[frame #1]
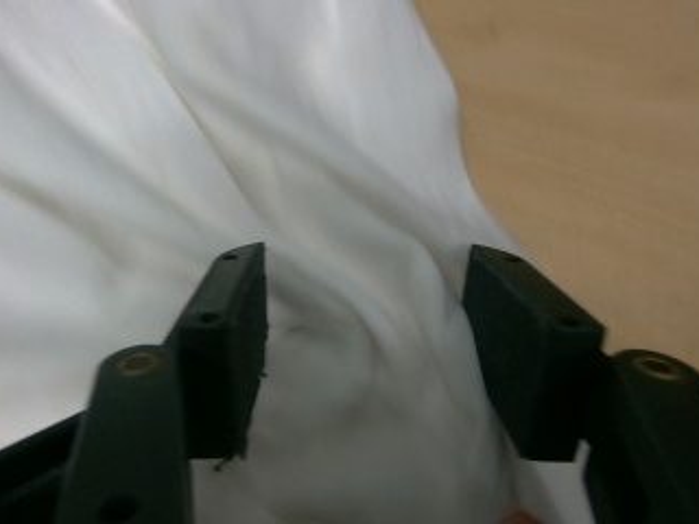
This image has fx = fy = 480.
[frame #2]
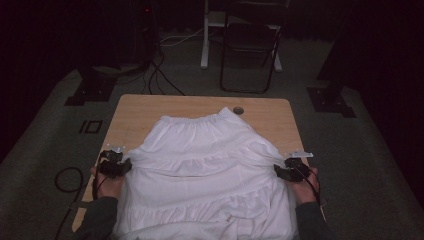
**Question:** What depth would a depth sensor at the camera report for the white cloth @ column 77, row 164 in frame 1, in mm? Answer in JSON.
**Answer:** {"estimate_mm": 130}

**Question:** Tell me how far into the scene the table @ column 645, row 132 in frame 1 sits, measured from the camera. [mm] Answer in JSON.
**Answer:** {"estimate_mm": 161}

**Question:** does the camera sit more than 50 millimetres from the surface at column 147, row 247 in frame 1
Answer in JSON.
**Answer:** {"estimate": true}

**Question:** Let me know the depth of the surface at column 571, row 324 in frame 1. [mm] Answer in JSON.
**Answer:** {"estimate_mm": 75}

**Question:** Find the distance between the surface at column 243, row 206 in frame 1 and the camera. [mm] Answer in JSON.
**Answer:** {"estimate_mm": 126}

